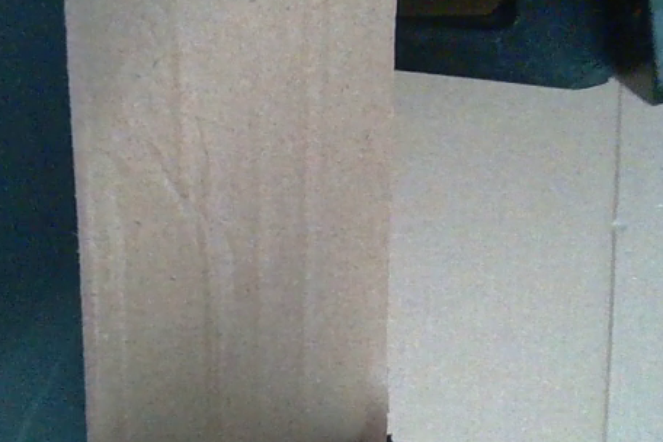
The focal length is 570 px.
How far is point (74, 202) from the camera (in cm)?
14.9
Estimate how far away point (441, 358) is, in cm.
16.9
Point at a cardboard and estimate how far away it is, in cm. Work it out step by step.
Pixel: (228, 44)
Endpoints: (82, 268), (387, 268)
Size in the image = 387 − 82 = 305 px
True size ≈ 4.3 cm
Distance = focal length × true size / size in the image = 570 × 4.3 / 305 = 8.0 cm
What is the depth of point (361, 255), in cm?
8.3
